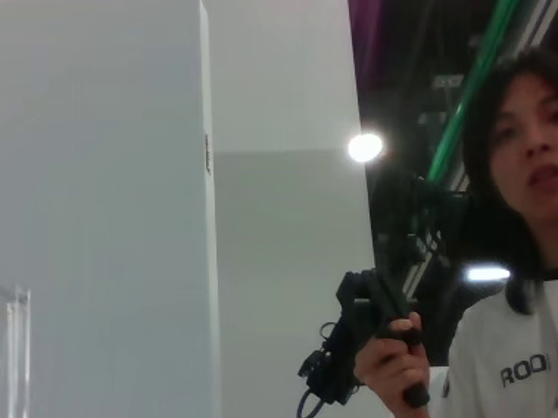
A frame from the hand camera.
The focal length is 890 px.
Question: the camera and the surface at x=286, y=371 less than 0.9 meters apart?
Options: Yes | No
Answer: No

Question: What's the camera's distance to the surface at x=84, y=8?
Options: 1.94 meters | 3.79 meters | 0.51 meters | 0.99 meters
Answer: 0.99 meters

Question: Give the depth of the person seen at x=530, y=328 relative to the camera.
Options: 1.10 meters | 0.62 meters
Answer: 1.10 meters

